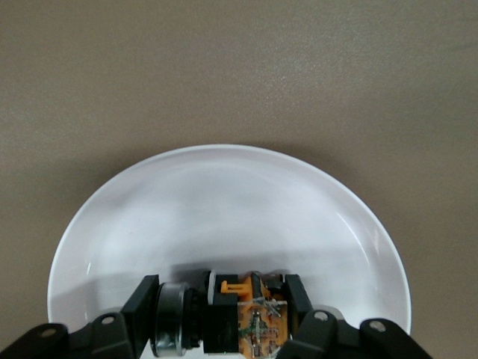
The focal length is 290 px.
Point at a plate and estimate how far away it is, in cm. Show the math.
Pixel: (225, 209)
Endpoints: (62, 237), (390, 238)
Span in pixels = sqrt((390 - 62)^2 + (238 - 237)^2) = 328 px
True span: about 15.9 cm
Distance = focal length * true span / span in pixels = 290 * 15.9 / 328 = 14.1 cm
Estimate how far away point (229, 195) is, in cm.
14.9
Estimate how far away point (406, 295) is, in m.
0.14
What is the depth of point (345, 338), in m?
0.10
